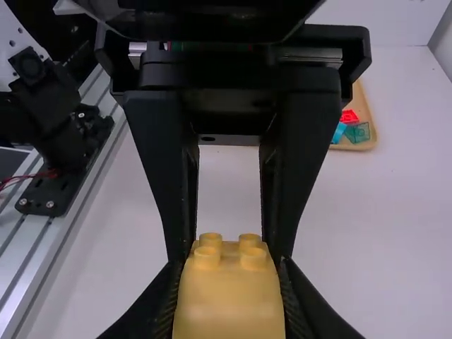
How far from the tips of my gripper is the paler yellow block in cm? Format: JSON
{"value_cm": 1.4}

